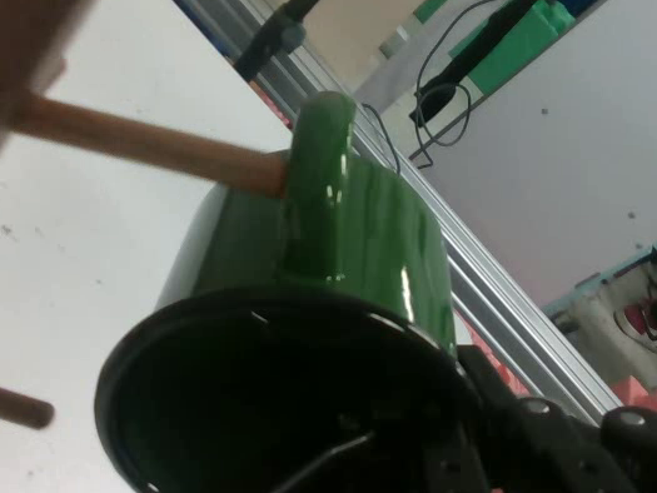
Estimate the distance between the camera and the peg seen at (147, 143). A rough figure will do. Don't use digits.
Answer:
Sixteen centimetres
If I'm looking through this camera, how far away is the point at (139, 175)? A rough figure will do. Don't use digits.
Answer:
Fifty-six centimetres
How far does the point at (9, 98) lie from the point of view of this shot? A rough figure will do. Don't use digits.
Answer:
Fifteen centimetres
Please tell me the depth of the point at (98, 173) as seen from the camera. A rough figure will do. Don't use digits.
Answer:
Fifty-three centimetres
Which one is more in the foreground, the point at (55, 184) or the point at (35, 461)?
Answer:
The point at (35, 461)
